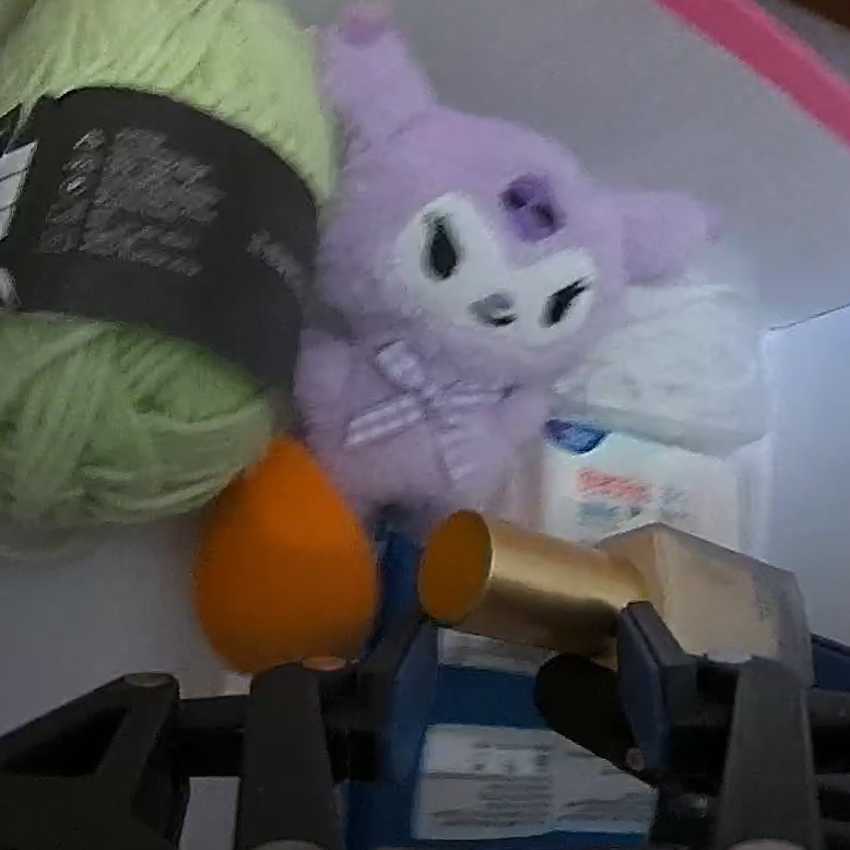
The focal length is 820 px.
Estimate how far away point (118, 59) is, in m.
0.111
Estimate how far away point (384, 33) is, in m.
0.144
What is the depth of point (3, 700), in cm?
13.5
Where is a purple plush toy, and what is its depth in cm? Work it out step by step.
Location: (474, 262)
Edge pixels: (319, 458), (521, 128)
Span in pixels = sqrt((521 - 319)^2 + (458 - 128)^2) = 387 px
True span: about 8.1 cm
Depth = focal length * true span / span in pixels = 820 * 8.1 / 387 = 17.2 cm
